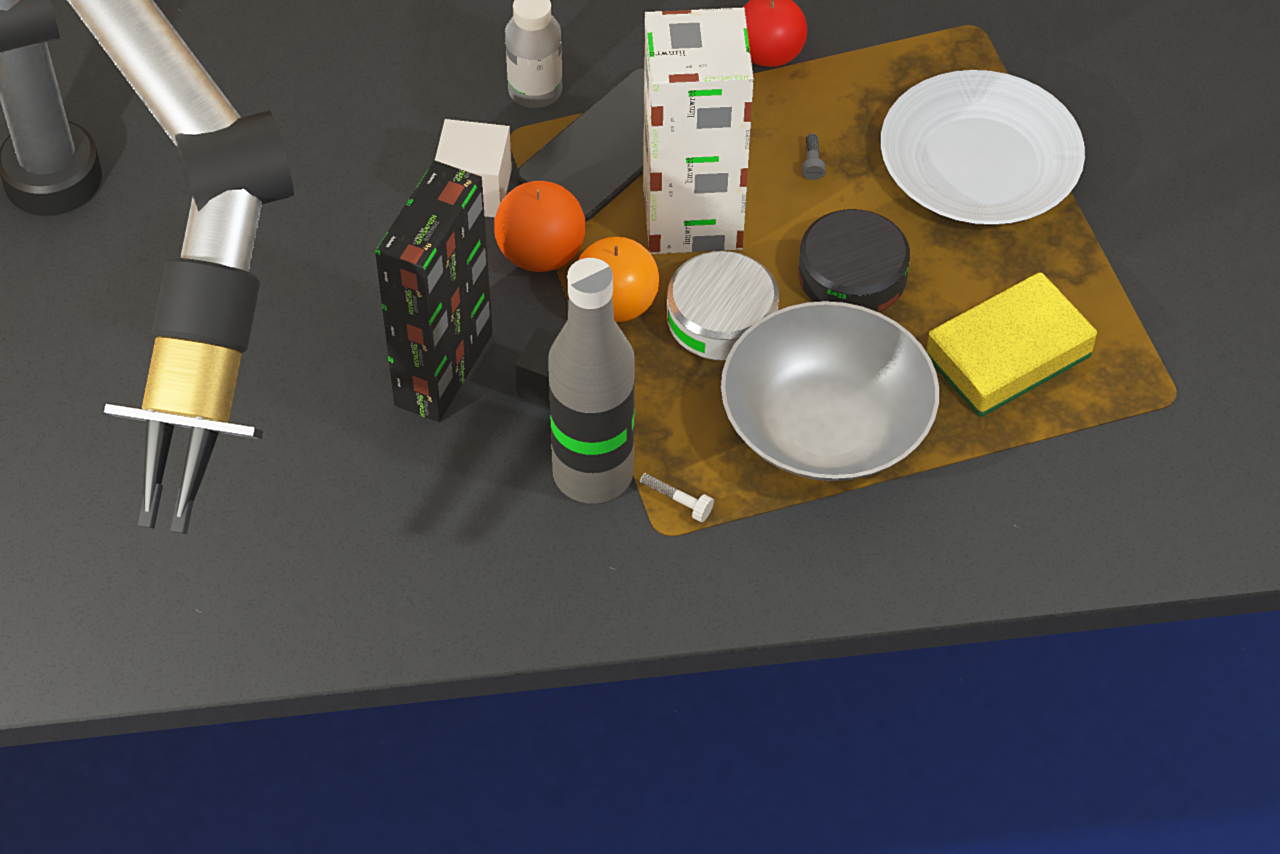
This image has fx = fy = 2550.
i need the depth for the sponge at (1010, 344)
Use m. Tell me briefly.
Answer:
I'd say 1.91 m.
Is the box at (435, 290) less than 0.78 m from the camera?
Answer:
No
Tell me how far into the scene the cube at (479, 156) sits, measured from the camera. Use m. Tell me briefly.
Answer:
Somewhere near 1.99 m.
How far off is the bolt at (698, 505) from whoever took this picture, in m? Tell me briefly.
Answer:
The bolt at (698, 505) sits about 1.85 m away.
